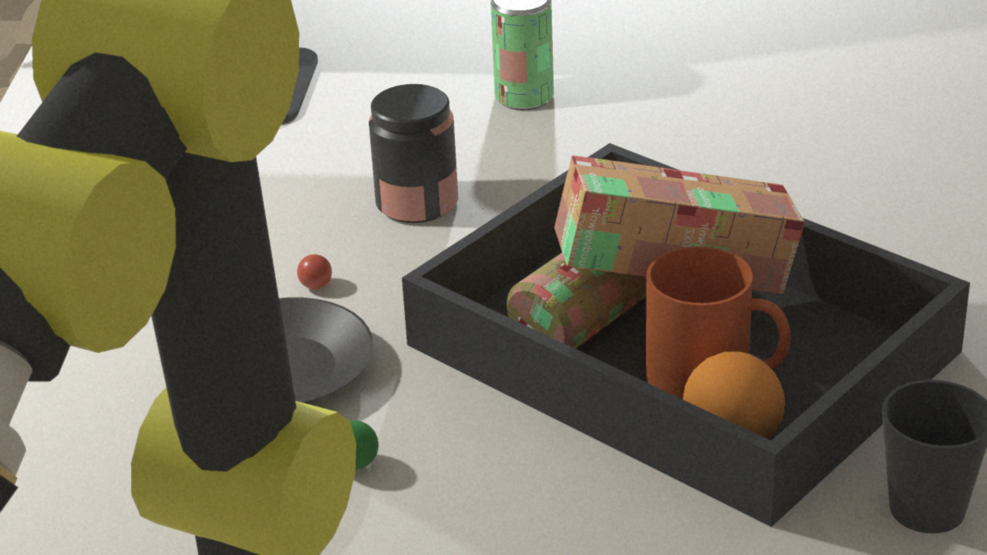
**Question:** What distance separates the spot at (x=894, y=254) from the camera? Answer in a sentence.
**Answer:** The spot at (x=894, y=254) is at a depth of 172 cm.

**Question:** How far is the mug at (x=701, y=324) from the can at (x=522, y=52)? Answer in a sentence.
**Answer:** The Euclidean distance from the mug at (x=701, y=324) to the can at (x=522, y=52) measures 56 cm.

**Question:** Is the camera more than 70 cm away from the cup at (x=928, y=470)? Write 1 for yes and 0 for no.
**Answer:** 1

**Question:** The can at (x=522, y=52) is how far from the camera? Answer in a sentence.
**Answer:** The camera is separated from the can at (x=522, y=52) by 207 cm.

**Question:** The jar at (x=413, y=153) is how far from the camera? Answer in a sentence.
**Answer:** The jar at (x=413, y=153) is at a depth of 188 cm.

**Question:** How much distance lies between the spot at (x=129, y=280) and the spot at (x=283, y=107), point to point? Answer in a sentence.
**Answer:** A straight line from the spot at (x=129, y=280) to the spot at (x=283, y=107) would be 16 cm long.

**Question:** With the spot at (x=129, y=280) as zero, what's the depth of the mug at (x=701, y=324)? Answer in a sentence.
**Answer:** Along the optical axis, the mug at (x=701, y=324) is offset behind the spot at (x=129, y=280) by 55 cm.

